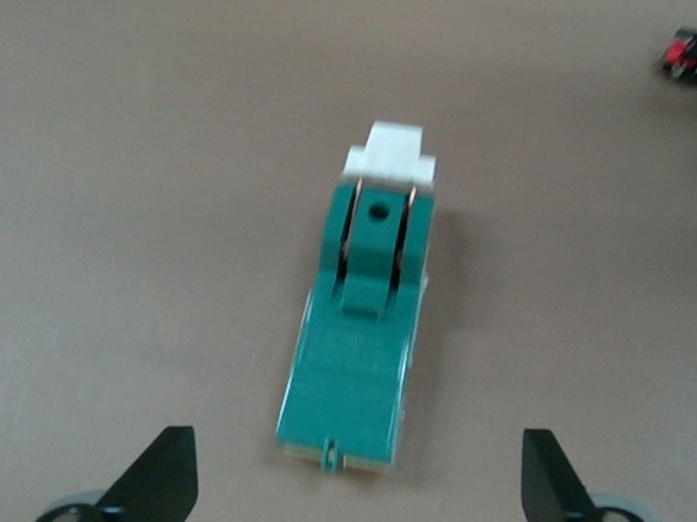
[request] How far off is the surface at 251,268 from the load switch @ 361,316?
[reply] 7.2 cm
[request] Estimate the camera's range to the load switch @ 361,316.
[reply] 22.0 cm
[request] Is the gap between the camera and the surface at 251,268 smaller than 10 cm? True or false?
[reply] False
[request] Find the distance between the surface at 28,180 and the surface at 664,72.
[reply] 36.3 cm
